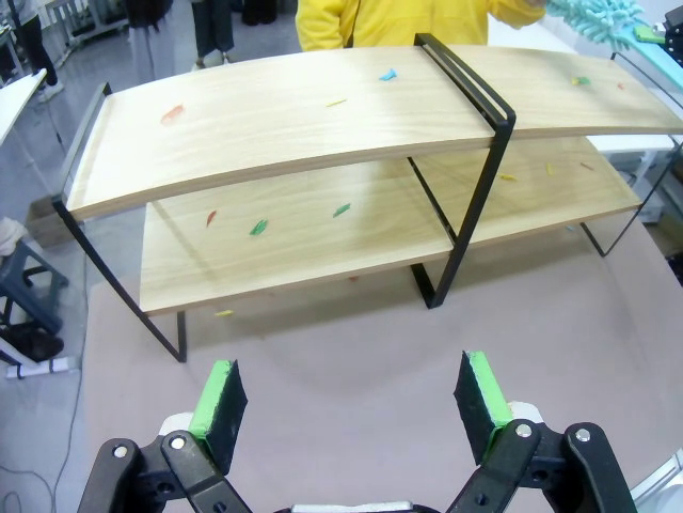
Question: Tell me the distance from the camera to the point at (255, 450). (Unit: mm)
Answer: 484

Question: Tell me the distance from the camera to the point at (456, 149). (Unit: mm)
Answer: 334

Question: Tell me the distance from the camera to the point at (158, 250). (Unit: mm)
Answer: 474

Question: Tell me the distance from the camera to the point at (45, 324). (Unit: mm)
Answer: 1375

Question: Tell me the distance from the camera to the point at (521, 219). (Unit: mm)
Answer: 507

